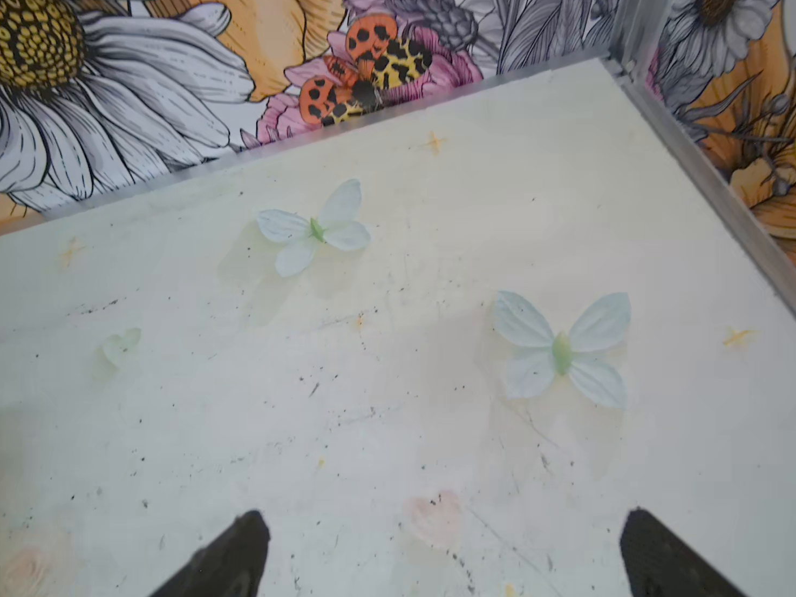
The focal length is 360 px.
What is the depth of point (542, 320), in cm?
27.7
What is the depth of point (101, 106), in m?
0.344
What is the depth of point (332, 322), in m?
0.295
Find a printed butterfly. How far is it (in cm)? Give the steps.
Position in the image: (392, 60)
Edges: (320, 123), (398, 37)
Apparent size = √((398 − 320)² + (123 − 37)²) = 116 px
Real size ≈ 12.2 cm
Depth = focal length × real size / apparent size = 360 × 12.2 / 116 = 37.9 cm
